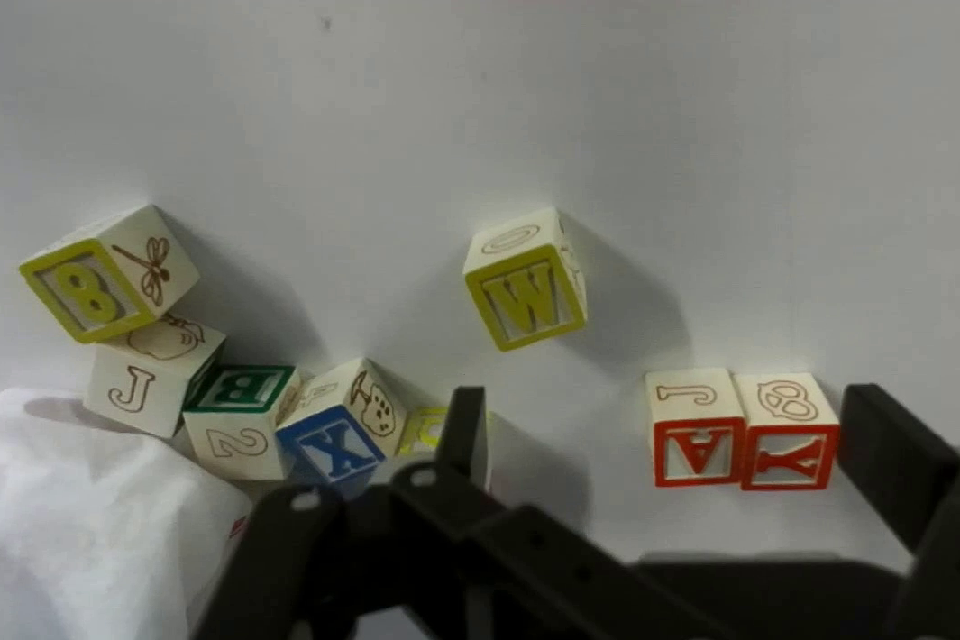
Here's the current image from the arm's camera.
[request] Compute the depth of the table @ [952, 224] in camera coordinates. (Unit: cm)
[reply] 21.2 cm
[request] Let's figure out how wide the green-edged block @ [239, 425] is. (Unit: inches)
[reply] 1.3 in
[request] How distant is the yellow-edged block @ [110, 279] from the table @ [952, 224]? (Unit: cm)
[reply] 26.2 cm
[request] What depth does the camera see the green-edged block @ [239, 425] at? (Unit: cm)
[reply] 22.4 cm
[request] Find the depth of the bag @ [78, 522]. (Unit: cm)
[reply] 20.0 cm
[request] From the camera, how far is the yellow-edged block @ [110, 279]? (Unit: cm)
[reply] 19.9 cm
